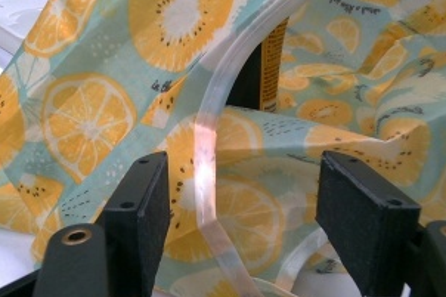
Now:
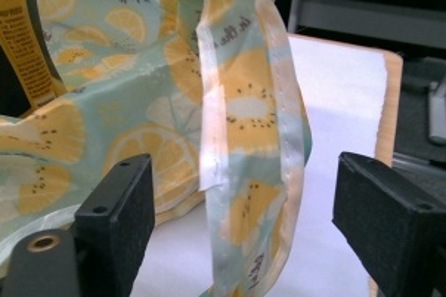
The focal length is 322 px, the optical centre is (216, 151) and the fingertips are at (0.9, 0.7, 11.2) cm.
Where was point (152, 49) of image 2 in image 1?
out of view
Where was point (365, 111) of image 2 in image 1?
out of view
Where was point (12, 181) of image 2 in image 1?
[298, 187]
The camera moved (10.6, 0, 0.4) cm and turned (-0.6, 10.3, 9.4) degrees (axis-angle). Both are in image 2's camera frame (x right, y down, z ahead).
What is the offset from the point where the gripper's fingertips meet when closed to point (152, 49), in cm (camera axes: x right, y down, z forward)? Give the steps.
In image 1: out of view, so can't triangulate
Depth ≈ 15.9 cm
Right of the camera = (x - centre x) · depth / focal length = (152 - 216) · 15.9 / 322 = -3.2 cm
Down from the camera = (y - centre y) · depth / focal length = (49 - 151) · 15.9 / 322 = -5.0 cm
Offset = (right, down, depth) - fingertips = (-3.2, -5.0, 15.9) - (0.9, 0.7, 11.2) = (-4.1, -5.7, 4.7) cm
Between the fingers? no
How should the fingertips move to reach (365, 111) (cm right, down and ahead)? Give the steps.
In image 1: out of view, so can't triangulate
Depth ≈ 28.5 cm
Right of the camera = (x - centre x) · depth / focal length = (365 - 216) · 28.5 / 322 = 13.2 cm
Down from the camera = (y - centre y) · depth / focal length = (111 - 151) · 28.5 / 322 = -3.5 cm
Offset = (right, down, depth) - fingertips = (13.2, -3.5, 28.5) - (0.9, 0.7, 11.2) = (12.3, -4.2, 17.3) cm
Between the fingers? no
